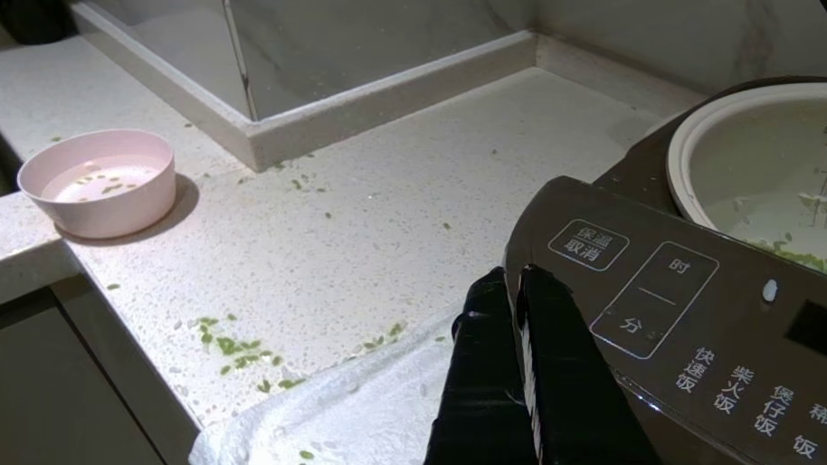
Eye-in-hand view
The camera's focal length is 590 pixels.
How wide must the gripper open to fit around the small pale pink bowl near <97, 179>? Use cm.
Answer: Approximately 12.3 cm.
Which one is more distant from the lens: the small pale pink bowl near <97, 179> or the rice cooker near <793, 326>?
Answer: The small pale pink bowl is further away.
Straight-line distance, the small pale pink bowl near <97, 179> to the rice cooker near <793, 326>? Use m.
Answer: Somewhere around 0.584 m.
